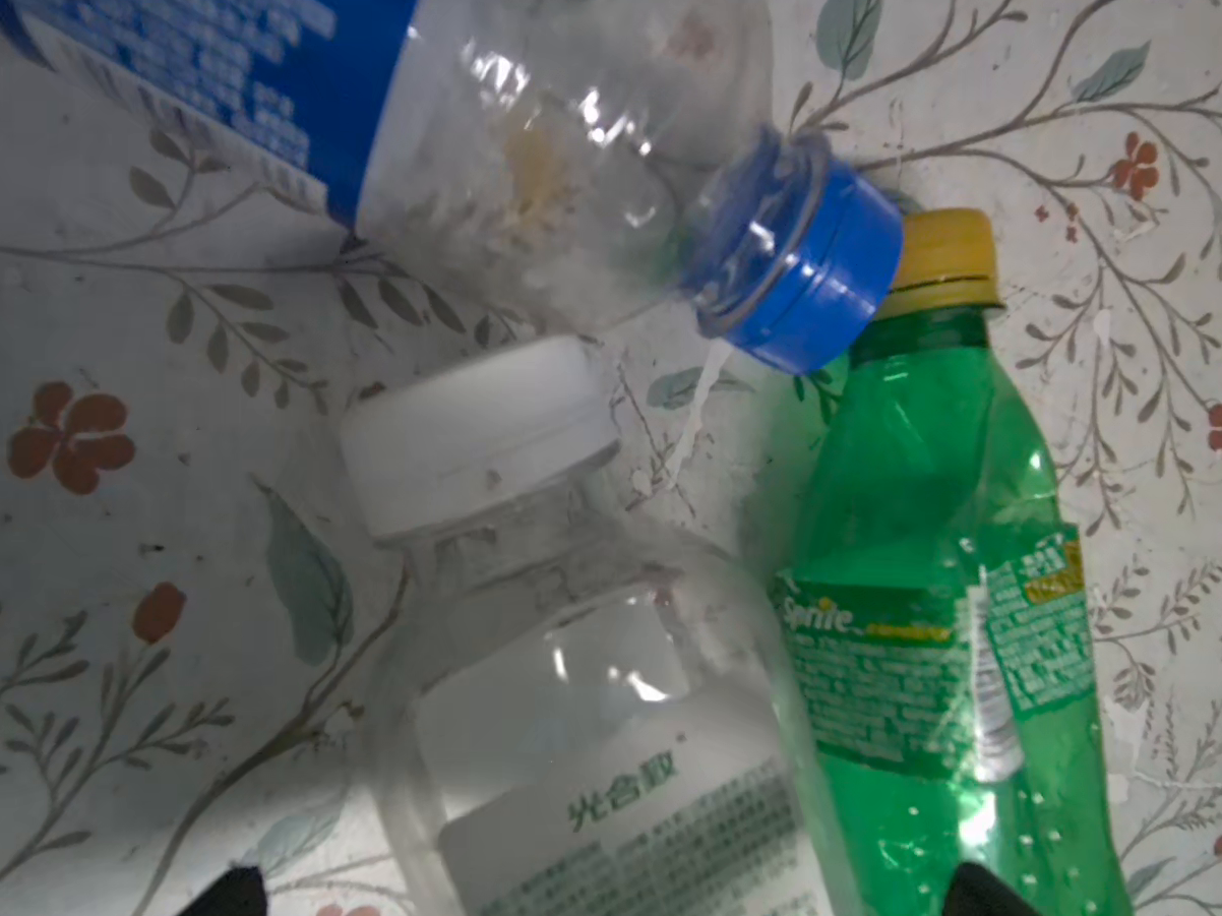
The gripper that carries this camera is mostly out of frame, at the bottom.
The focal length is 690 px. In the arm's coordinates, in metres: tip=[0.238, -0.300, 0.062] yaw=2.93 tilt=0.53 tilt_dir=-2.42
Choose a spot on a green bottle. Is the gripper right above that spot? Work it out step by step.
Green bottle: pixel (928, 589)
Going straight down, the gripper lands at: (584, 894)
Gap right in the image ≈ 0.060 m
Gap up in the image ≈ 0.039 m
Image right, in the arm's axes = (cos(yaw), sin(yaw)) = (cos(2.93), sin(2.93)) = (-0.978, 0.210)
Image up, in the arm's axes = (-sin(yaw), cos(yaw)) = (-0.210, -0.978)
Move = gap right × image right + gap up × image up = 0.060 × (-0.978, 0.210) + 0.039 × (-0.210, -0.978) = (-0.067, -0.026) m
Goal = tip + move = (0.238, -0.300) + (-0.067, -0.026) = (0.171, -0.326) m
Distance to move = √((-0.067)² + (-0.026)²) = 0.072 m
Lined up (within 0.02 m)? 0.072 ≥ 0.02, so no
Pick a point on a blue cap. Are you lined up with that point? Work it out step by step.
Blue cap: pixel (799, 322)
Going straight down, the gripper lands at: (584, 894)
Gap right in the image ≈ 0.034 m
Gap up in the image ≈ 0.077 m
Image right, in the arm's axes = (cos(yaw), sin(yaw)) = (cos(2.93), sin(2.93)) = (-0.978, 0.210)
Image up, in the arm's axes = (-sin(yaw), cos(yaw)) = (-0.210, -0.978)
Move = gap right × image right + gap up × image up = 0.034 × (-0.978, 0.210) + 0.077 × (-0.210, -0.978) = (-0.049, -0.068) m
Goal = tip + move = (0.238, -0.300) + (-0.049, -0.068) = (0.189, -0.368) m
Distance to move = √((-0.049)² + (-0.068)²) = 0.084 m
Lined up (within 0.02 m)? 0.084 ≥ 0.02, so no
